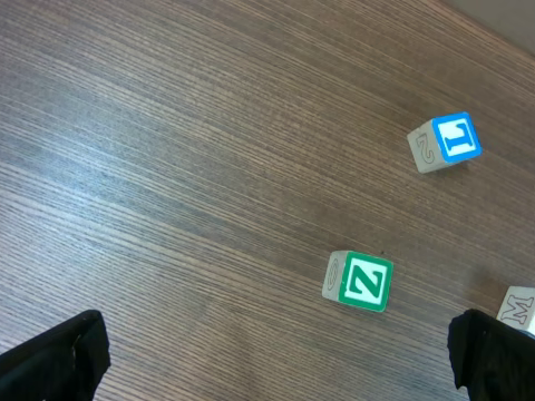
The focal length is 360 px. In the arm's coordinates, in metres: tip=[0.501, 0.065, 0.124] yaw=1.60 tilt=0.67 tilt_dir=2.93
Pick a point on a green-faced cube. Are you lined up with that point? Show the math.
Green-faced cube: at (357, 280)
Going straight down, the gripper lands at: (244, 296)
Error right in the picture ≈ 0.061 m
Error up in the picture ≈ 0.011 m
Picture right, in the arm's axes = (cos(yaw), sin(yaw)) = (cos(1.60), sin(1.60)) = (-0.029, 1.000)
Picture up, in the arm's axes = (-sin(yaw), cos(yaw)) = (-1.000, -0.029)
Move = error right * picture right + error up * picture up = 0.061 * (-0.029, 1.000) + 0.011 * (-1.000, -0.029) = (-0.013, 0.061) m
Target = tip + move = (0.501, 0.065) + (-0.013, 0.061) = (0.488, 0.126) m
Distance to move = sqrt((-0.013)^2 + 0.061^2) = 0.062 m
Lined up (within 0.02 m)? 0.062 >= 0.02, so no
